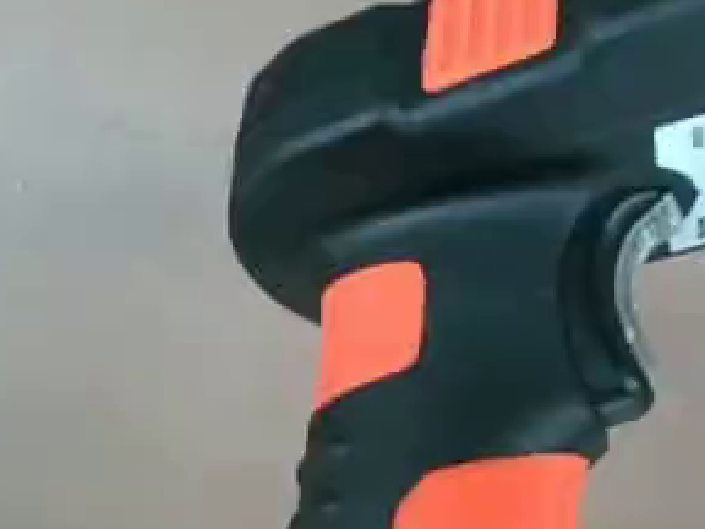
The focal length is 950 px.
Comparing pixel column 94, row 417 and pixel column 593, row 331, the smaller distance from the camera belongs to pixel column 593, row 331.
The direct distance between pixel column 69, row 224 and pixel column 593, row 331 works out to 39.2 cm.
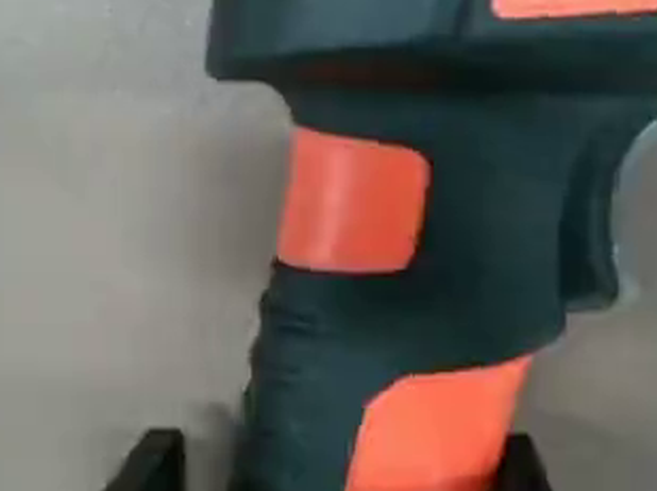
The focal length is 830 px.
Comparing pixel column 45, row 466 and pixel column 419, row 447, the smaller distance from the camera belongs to pixel column 419, row 447.
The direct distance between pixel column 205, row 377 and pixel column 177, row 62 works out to 6.5 cm.
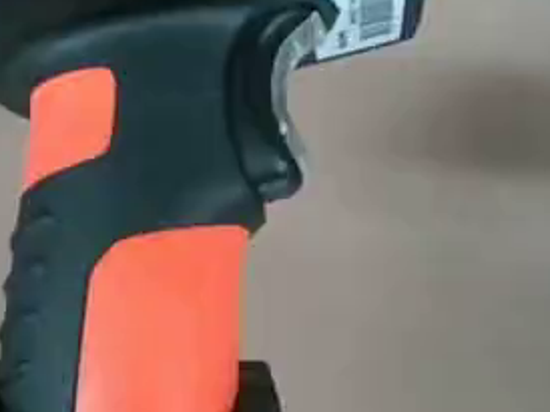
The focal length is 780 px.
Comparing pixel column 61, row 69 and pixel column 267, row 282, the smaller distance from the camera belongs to pixel column 61, row 69.
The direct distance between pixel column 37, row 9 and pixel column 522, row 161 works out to 36.4 cm.
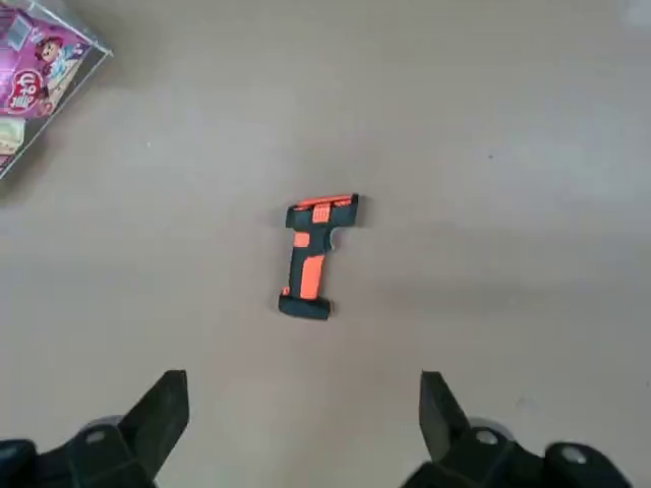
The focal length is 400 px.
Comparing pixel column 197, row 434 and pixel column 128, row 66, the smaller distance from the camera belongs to pixel column 128, row 66.
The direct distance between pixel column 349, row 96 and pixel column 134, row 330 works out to 49.8 cm.
